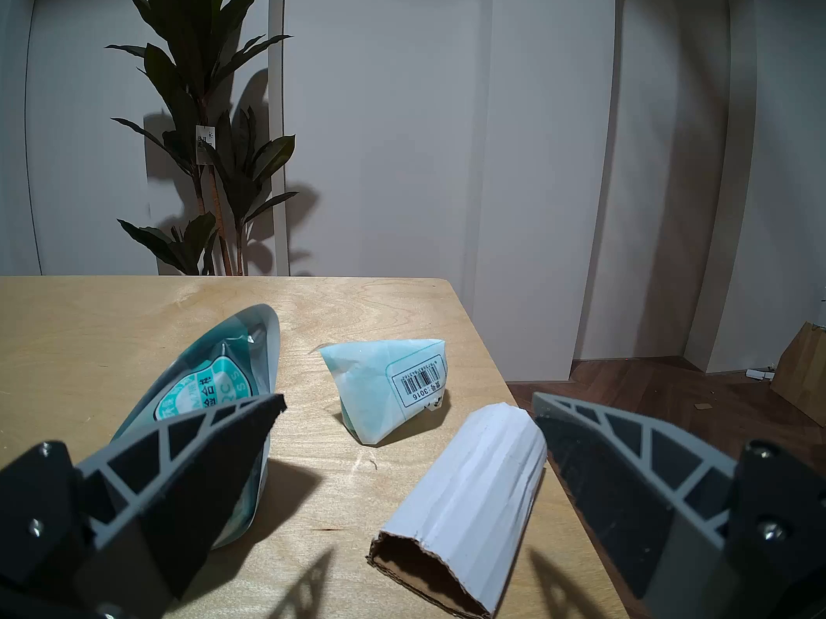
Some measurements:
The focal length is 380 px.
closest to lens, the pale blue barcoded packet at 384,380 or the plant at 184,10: the pale blue barcoded packet
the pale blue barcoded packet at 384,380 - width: 6.4 centimetres
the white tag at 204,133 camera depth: 115.3 centimetres
